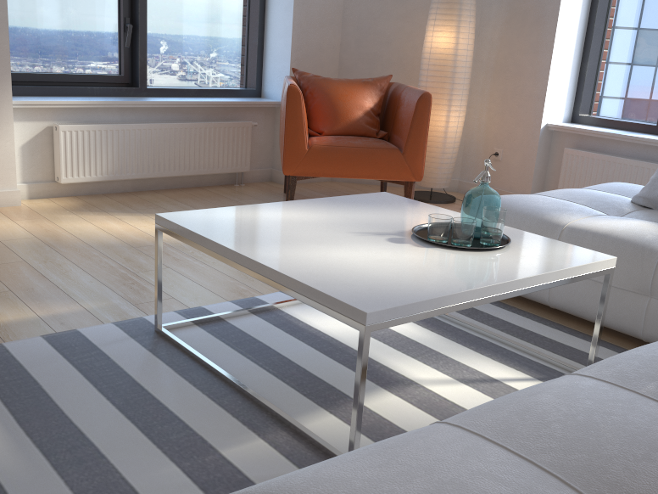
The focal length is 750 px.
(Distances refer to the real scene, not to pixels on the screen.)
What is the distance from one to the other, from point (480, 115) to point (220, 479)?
14.1 ft

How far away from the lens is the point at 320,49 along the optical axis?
5.54 m

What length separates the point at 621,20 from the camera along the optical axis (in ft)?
17.0

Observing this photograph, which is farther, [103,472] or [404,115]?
[404,115]

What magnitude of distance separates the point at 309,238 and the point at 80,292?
1.18 m

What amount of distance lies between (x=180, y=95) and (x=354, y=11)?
1420 millimetres

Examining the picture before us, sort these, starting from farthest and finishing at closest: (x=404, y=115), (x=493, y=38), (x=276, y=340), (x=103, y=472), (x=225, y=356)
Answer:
(x=493, y=38), (x=404, y=115), (x=276, y=340), (x=225, y=356), (x=103, y=472)

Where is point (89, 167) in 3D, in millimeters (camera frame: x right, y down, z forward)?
(-1500, -496, 4681)

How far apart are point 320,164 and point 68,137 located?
5.06 feet

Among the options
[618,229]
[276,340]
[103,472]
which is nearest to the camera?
[103,472]

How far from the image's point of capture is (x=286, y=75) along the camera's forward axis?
201 inches

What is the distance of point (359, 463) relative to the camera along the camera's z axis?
1.17m

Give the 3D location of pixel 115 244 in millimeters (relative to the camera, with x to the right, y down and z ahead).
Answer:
(-1080, -15, 3776)

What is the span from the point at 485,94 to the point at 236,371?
3752 millimetres

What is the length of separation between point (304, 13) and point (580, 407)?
447 centimetres

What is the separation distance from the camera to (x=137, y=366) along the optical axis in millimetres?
2392

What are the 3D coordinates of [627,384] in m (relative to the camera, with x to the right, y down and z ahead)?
(0.61, 0.28, 1.56)

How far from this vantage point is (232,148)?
5.32 meters

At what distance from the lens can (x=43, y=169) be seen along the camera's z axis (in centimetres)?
461

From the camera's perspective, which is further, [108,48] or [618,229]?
[108,48]

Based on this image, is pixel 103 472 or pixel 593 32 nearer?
pixel 103 472

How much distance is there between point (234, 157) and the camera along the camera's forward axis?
5351 mm

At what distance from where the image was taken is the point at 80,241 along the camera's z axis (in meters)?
3.77
